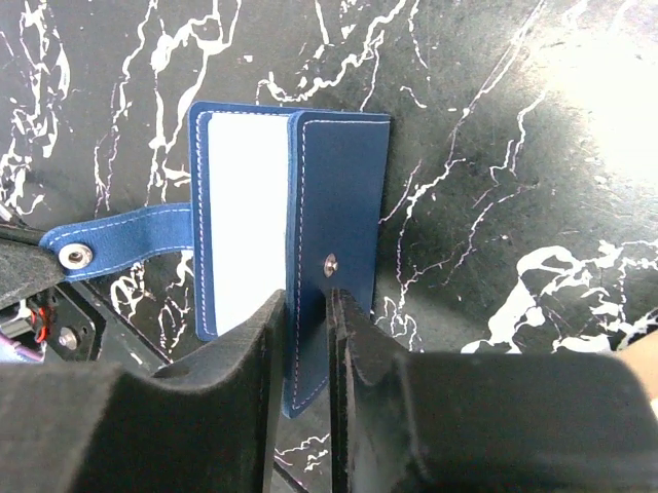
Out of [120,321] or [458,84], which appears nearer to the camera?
[458,84]

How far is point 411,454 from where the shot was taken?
0.035 m

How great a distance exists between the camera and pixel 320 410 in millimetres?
234

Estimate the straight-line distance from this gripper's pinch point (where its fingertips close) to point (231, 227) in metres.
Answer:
0.040

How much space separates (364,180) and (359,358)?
0.304ft

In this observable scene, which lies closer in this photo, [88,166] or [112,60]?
[112,60]

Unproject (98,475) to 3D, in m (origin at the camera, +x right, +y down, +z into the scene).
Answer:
(-0.016, 0.016, 0.028)

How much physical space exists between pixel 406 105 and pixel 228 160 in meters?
0.076

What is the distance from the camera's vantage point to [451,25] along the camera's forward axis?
15.2 cm

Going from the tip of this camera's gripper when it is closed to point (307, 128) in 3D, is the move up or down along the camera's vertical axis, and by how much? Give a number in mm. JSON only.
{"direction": "up", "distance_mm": 52}

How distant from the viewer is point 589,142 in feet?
0.468

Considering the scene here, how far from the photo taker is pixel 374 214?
17.5 centimetres

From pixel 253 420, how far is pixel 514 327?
0.457 ft

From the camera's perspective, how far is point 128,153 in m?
0.248

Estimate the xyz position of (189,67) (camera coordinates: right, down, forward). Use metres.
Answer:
(-0.073, -0.096, 0.210)

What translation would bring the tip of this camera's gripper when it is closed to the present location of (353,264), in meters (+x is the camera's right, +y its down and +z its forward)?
(0.018, -0.011, 0.015)

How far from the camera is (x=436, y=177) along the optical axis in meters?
0.170

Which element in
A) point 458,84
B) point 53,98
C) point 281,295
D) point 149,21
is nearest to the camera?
point 281,295

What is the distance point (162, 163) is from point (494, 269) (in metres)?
0.190

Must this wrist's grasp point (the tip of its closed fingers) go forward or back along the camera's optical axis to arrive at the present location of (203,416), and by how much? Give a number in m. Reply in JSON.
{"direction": "back", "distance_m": 0.101}

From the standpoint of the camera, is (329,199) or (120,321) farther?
(120,321)

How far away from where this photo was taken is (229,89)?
20.3 centimetres

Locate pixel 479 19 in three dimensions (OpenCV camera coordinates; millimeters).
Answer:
(55, -85, 147)

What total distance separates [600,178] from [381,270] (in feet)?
0.310

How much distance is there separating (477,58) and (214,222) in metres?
0.118

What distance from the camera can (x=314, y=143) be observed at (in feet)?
0.397

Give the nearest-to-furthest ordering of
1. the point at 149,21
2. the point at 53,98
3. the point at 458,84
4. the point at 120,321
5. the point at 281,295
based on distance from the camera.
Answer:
the point at 281,295 → the point at 458,84 → the point at 149,21 → the point at 53,98 → the point at 120,321
